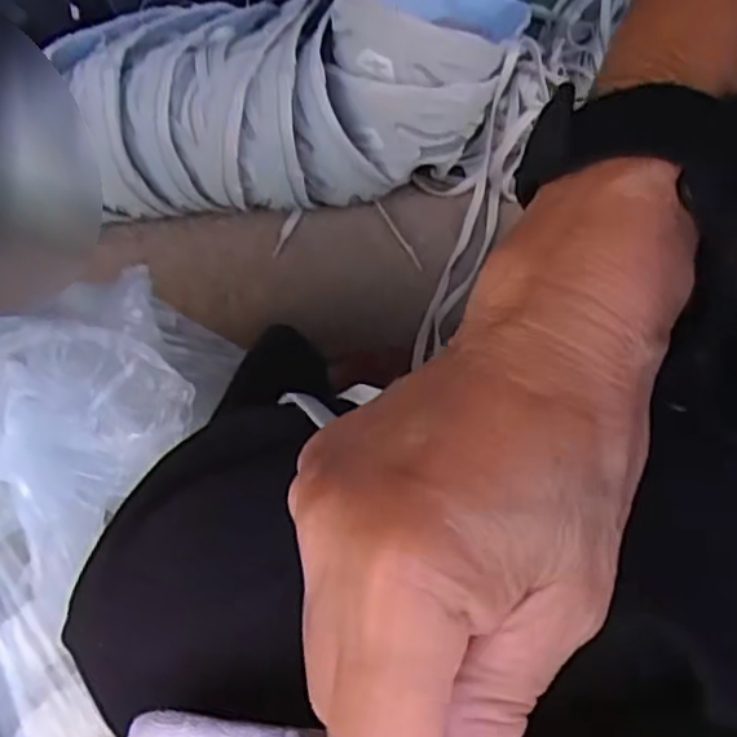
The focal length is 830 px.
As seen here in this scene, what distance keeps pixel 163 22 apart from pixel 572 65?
335 mm

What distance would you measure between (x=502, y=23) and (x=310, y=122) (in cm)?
22.7

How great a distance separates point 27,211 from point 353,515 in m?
0.59

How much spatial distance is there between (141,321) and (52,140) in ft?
0.91

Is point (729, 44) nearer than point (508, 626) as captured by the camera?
No

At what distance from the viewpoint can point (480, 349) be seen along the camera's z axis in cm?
18.9

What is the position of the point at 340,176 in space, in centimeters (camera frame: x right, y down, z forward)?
(-2.1, -14.5, 62.2)

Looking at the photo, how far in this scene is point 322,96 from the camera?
23.87 inches

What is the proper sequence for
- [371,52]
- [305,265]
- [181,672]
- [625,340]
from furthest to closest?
1. [305,265]
2. [371,52]
3. [181,672]
4. [625,340]

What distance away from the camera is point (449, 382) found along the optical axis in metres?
0.18

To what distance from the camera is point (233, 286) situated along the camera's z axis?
2.203ft

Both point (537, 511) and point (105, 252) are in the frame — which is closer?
point (537, 511)

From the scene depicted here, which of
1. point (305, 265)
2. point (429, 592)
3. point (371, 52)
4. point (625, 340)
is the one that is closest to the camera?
point (429, 592)

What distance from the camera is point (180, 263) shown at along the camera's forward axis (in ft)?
2.25

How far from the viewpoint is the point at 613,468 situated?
0.17 metres

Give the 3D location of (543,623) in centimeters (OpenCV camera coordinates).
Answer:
(3.6, 5.2, 17.0)

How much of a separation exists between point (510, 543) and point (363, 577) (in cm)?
2.9

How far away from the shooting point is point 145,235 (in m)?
0.69

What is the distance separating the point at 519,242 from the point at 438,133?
0.41 meters

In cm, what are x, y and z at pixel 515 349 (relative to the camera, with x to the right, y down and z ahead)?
(3.3, -0.4, 18.3)

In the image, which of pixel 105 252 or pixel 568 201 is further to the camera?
pixel 105 252

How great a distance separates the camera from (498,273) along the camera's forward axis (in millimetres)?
207

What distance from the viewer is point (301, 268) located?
0.66 m
